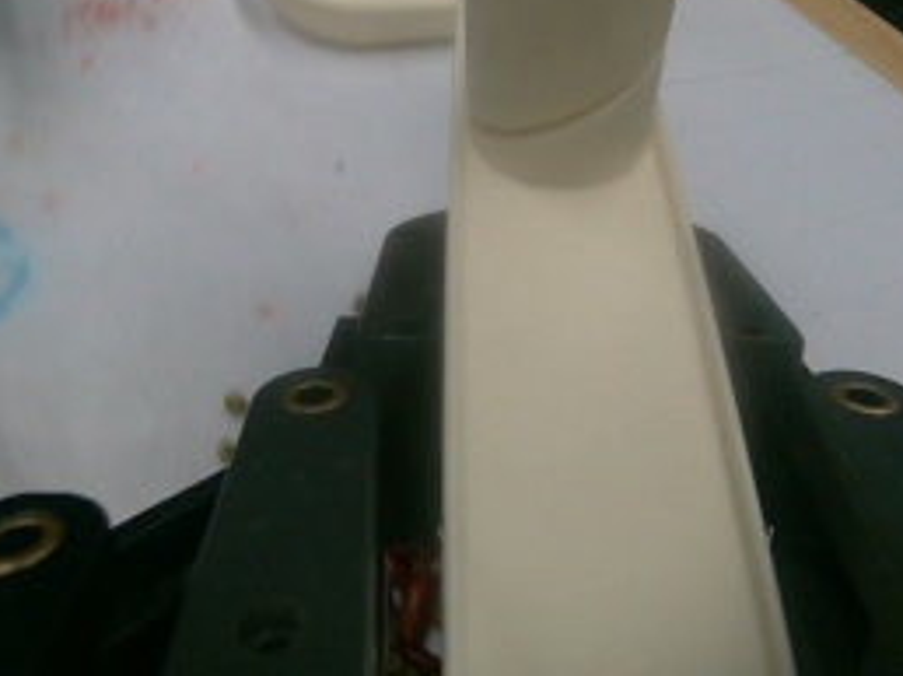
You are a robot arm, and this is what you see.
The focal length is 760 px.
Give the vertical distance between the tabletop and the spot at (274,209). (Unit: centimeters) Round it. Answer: 0 cm
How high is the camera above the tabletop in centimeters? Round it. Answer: 17 cm
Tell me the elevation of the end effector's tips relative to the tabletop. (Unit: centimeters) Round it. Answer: 8 cm
